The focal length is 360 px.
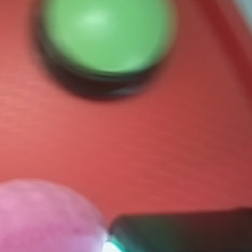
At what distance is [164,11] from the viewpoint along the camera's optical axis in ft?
0.71

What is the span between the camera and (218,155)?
25.2 cm

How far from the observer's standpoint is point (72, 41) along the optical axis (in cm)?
20.0

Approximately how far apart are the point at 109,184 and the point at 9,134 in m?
0.07

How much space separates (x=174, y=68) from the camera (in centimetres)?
25.3

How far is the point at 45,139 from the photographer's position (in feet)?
0.73

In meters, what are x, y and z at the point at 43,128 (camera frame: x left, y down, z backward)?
(0.051, 0.001, -0.223)

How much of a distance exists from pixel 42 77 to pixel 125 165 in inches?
3.04

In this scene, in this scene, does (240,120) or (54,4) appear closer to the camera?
(54,4)

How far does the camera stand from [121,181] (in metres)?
0.23

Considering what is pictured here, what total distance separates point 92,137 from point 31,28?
0.08m

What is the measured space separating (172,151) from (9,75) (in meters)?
0.12

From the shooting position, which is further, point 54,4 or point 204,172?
point 204,172

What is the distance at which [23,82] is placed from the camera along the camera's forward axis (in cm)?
22.4

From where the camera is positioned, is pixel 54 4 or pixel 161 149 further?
pixel 161 149

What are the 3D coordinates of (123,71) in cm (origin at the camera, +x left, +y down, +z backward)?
(0.1, -3.1, -21.0)

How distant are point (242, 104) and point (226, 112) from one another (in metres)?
0.01

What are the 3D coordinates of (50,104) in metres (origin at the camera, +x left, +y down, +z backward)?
(0.047, -0.015, -0.227)

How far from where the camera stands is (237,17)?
0.25m

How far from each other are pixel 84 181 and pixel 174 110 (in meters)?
0.08

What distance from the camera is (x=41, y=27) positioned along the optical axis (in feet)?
0.69
